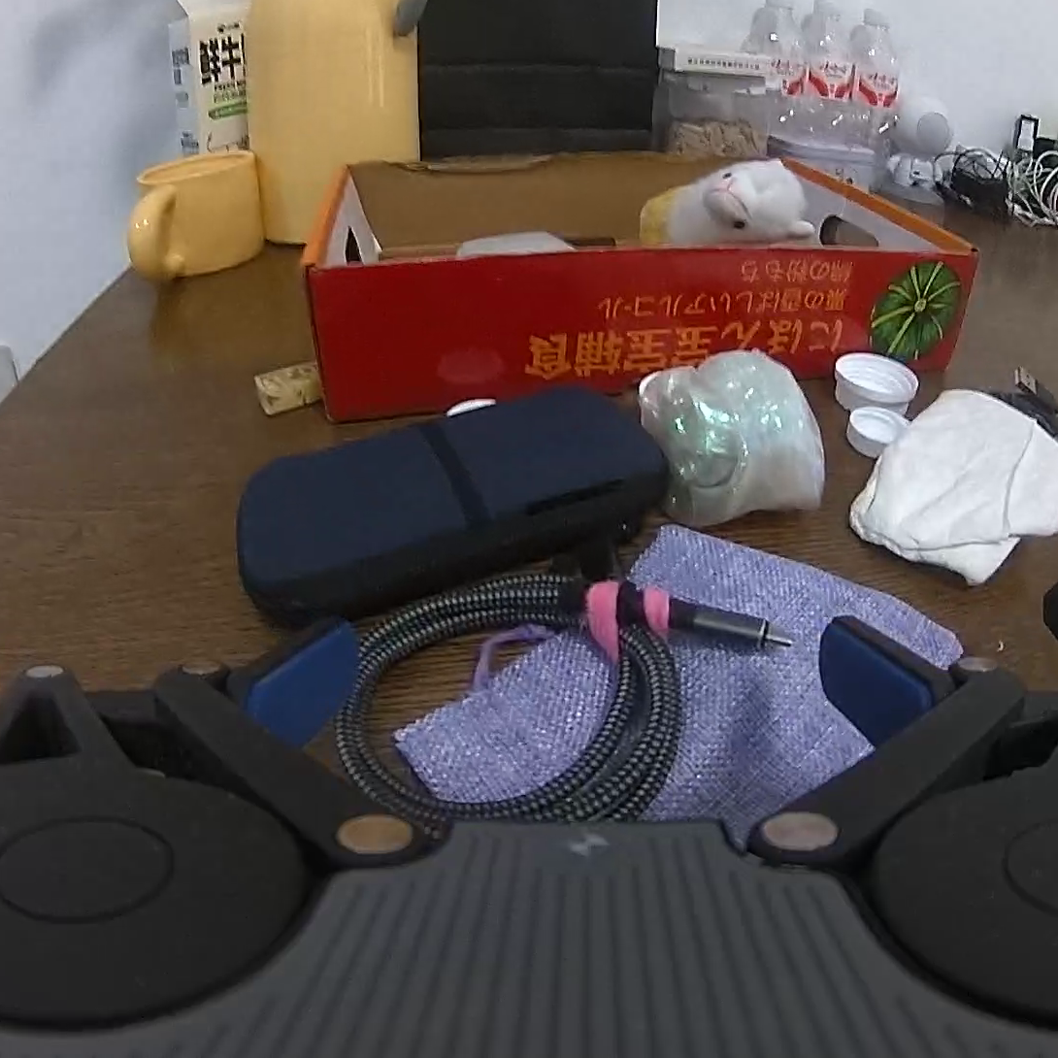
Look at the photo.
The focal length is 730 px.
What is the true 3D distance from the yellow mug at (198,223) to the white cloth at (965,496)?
~500 mm

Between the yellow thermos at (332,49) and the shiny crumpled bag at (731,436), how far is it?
~423 mm

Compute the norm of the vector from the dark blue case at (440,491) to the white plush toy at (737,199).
~235 mm

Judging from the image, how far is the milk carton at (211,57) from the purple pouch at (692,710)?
~608 mm

